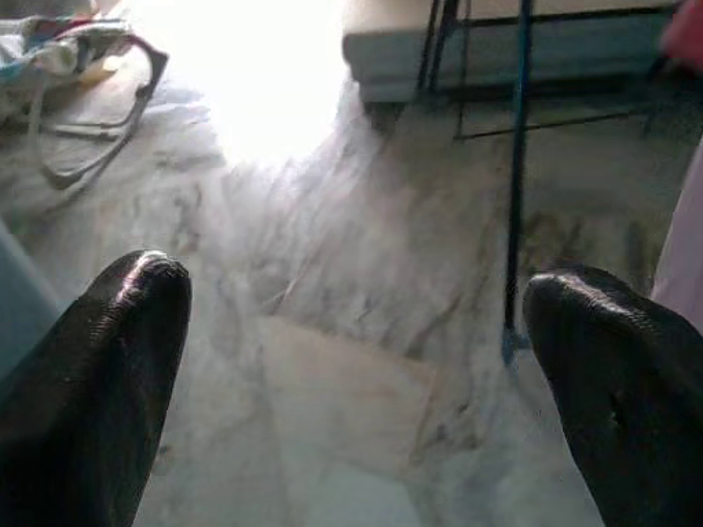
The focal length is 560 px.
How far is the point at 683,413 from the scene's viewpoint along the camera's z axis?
2.49 inches

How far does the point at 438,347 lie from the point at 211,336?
1.217 ft

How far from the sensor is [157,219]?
3.675 ft

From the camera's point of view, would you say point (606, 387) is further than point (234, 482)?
No

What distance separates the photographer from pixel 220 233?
1.084 meters

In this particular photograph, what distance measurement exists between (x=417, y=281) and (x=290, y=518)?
1.451ft

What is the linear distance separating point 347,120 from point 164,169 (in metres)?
0.450

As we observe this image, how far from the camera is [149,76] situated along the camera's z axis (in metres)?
1.488

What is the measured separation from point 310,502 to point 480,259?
51.4 cm

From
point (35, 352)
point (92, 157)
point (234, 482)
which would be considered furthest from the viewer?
point (92, 157)

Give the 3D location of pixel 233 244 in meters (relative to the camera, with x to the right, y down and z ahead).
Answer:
(-0.229, -0.037, 1.061)

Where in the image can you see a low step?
(501, 29)

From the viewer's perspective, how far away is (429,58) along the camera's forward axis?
4.065 feet

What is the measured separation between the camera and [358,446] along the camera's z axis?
78.5cm

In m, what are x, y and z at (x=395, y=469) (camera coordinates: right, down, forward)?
(0.059, 0.281, 0.761)

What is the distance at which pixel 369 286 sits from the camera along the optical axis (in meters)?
0.976

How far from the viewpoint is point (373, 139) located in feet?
4.231
